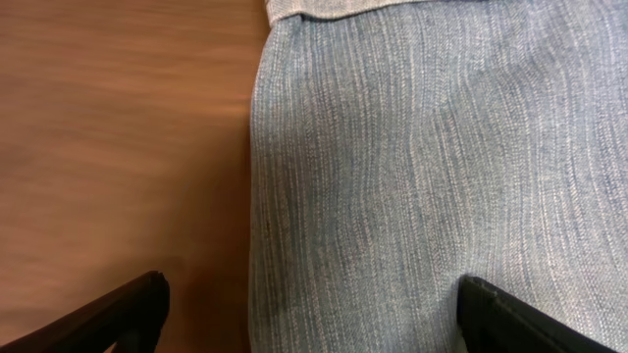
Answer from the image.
Query: Quick one: is the denim at (439, 111) leftward of the tool tip?
Result: no
Query: How much farther forward along the tool axis is the denim at (439, 111) than the fingertips? Answer in a sentence.
Result: The approach-axis offset between the TCP and the denim at (439, 111) is 3.8 cm.
Query: In the camera's picture, would you move the gripper up or down to point at the denim at (439, 111)? Answer in a sentence.
Result: Per the wrist feed, pointing the jaws at the denim at (439, 111) needs a move up.
